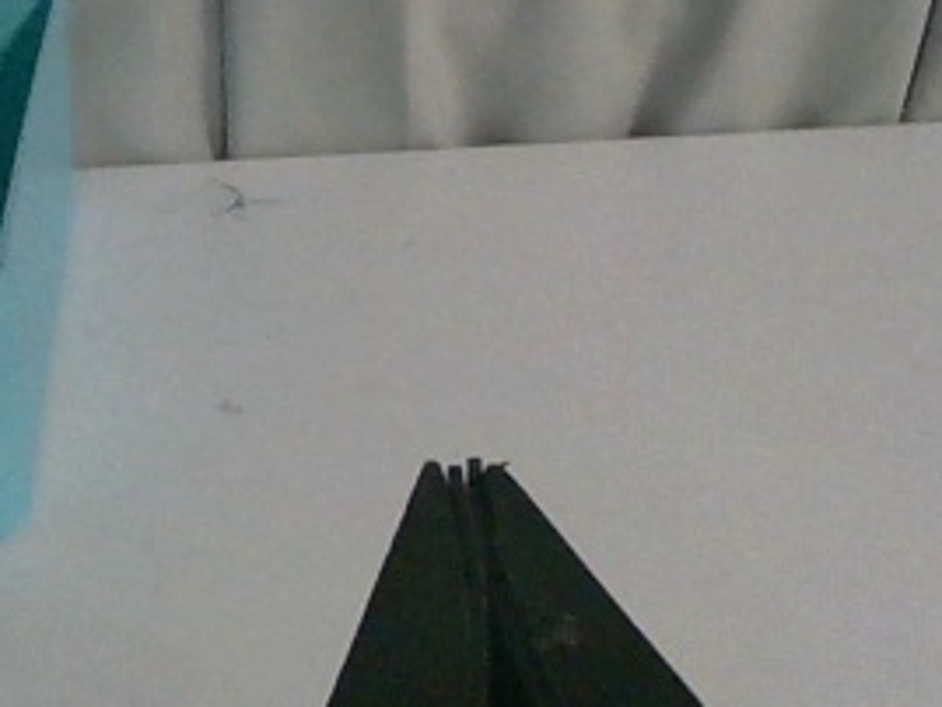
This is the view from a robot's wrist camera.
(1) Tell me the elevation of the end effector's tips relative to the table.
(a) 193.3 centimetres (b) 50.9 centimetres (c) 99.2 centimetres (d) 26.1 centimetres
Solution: (d) 26.1 centimetres
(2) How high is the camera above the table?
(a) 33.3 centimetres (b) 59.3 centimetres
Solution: (a) 33.3 centimetres
